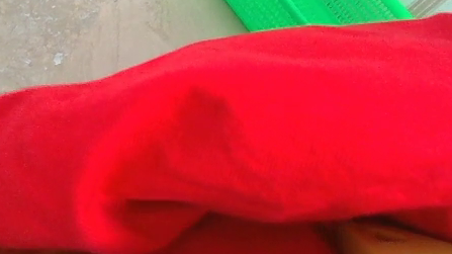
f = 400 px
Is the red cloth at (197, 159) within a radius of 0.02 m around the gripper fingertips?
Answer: no
